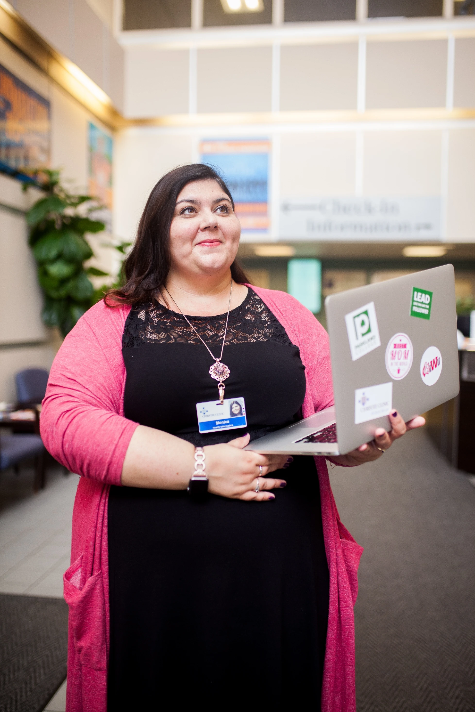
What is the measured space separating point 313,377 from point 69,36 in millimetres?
4686

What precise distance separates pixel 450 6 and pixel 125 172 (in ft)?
13.8

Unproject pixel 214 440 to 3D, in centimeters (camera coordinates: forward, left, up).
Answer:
(101, 5, -18)

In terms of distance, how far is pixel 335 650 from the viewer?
1028 mm

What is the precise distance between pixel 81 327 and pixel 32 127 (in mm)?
3765

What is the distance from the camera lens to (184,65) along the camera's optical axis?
5.43 m

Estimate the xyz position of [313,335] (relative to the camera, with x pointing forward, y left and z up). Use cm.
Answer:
(118, -19, 5)

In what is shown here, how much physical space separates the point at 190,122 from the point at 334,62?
1.79 m

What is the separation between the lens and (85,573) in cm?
97

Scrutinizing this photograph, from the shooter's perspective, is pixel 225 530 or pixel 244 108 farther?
pixel 244 108

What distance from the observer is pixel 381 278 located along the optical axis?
7.26 m

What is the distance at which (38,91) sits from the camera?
13.4 feet

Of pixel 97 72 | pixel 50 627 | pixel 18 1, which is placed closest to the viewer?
pixel 50 627

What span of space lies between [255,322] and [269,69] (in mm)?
5344

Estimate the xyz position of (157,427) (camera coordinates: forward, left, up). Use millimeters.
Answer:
(1005, 173, -155)

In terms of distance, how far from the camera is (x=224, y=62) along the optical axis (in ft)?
17.7

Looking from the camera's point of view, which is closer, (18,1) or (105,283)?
(18,1)

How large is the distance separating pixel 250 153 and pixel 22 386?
3768mm

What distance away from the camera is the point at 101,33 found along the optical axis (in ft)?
16.2

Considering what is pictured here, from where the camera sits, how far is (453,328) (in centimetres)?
102

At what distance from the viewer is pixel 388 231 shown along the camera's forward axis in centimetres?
558

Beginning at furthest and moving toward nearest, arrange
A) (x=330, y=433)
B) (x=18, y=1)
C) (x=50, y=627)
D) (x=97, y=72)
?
(x=97, y=72), (x=18, y=1), (x=50, y=627), (x=330, y=433)

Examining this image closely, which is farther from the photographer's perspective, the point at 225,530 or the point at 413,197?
the point at 413,197
